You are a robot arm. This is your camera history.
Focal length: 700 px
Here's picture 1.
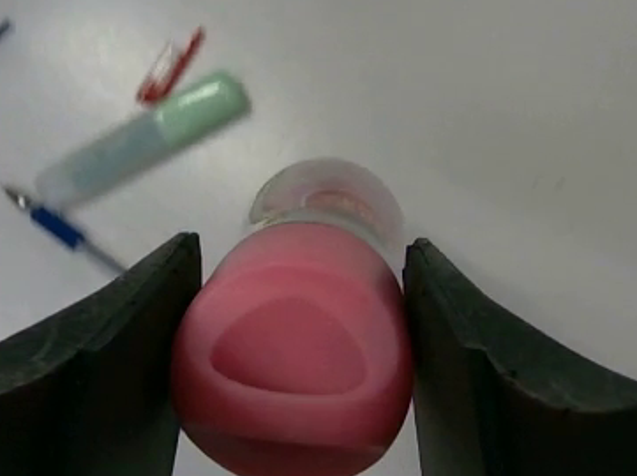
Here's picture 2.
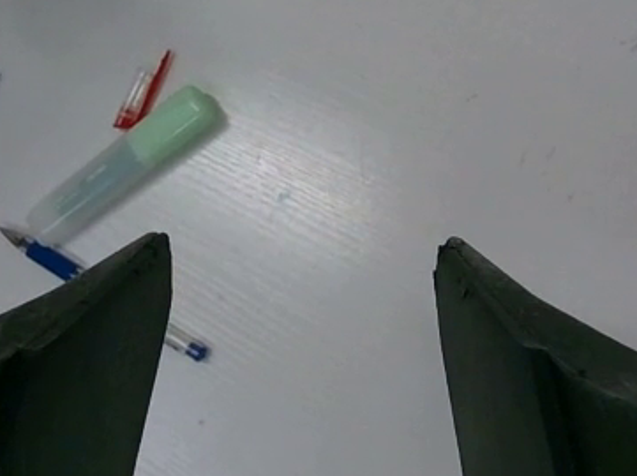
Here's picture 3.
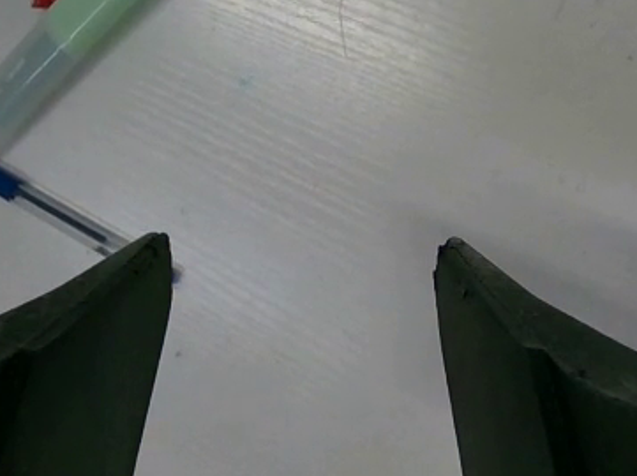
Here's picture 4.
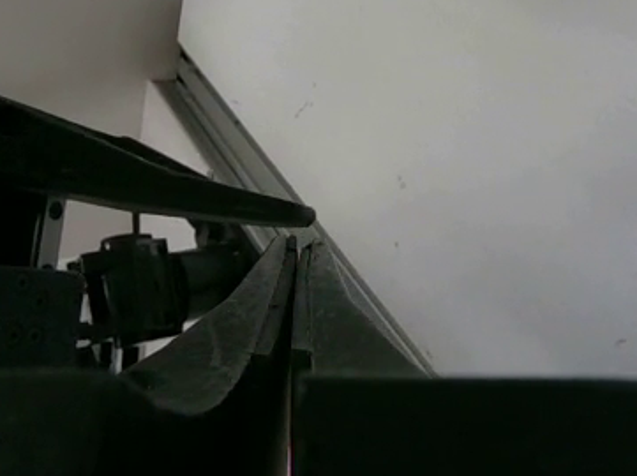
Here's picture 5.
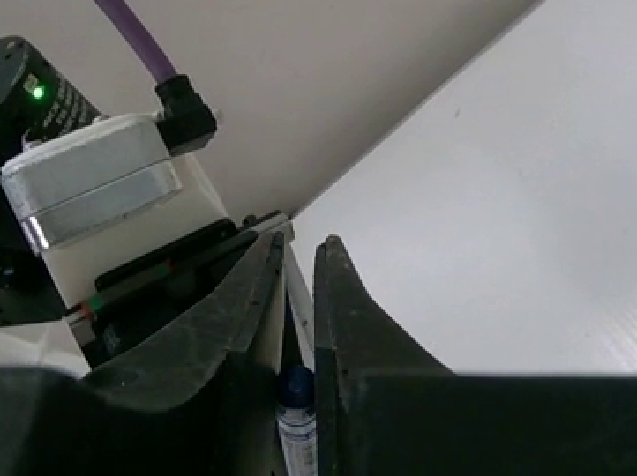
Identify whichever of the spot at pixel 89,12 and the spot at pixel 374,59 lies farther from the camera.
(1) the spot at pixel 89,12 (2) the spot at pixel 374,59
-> (2) the spot at pixel 374,59
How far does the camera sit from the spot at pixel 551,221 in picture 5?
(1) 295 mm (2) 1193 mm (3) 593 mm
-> (3) 593 mm
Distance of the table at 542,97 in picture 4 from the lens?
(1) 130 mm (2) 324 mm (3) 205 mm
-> (2) 324 mm
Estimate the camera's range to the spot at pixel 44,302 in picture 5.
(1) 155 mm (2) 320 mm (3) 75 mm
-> (2) 320 mm
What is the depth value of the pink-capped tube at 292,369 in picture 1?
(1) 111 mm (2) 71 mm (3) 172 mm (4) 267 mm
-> (1) 111 mm
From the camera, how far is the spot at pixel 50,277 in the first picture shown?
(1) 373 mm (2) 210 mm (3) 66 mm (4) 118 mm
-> (1) 373 mm
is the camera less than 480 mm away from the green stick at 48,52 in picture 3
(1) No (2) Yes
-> (2) Yes
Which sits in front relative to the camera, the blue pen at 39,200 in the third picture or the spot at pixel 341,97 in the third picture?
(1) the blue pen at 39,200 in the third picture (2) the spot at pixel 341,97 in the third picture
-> (2) the spot at pixel 341,97 in the third picture
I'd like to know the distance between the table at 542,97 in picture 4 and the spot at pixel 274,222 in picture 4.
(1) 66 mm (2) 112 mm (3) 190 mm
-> (3) 190 mm
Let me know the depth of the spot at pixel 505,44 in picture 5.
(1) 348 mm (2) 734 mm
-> (2) 734 mm
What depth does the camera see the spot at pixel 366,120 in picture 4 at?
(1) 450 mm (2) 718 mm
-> (1) 450 mm
